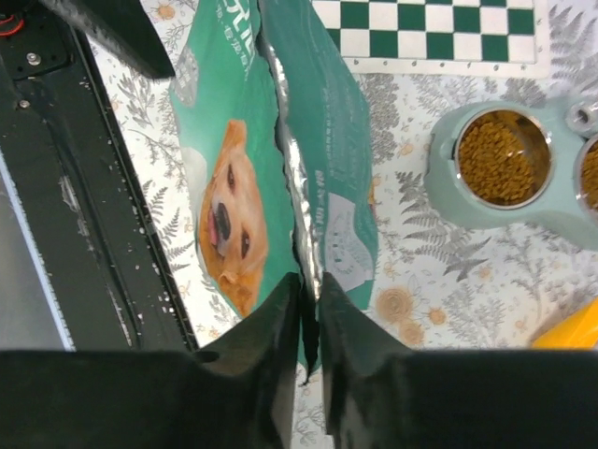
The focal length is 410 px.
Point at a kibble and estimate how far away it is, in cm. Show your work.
Position in the image: (498, 175)
Edges: (474, 121), (513, 204)
Span in pixels = √((513 − 474)² + (204 − 121)²) = 92 px
Physical span ≈ 11.0 cm
Distance from the camera = focal length × physical span ÷ span in pixels = 410 × 11.0 ÷ 92 = 49.0 cm
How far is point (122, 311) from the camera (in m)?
0.47
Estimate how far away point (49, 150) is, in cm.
47.3
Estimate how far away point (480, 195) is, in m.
0.48
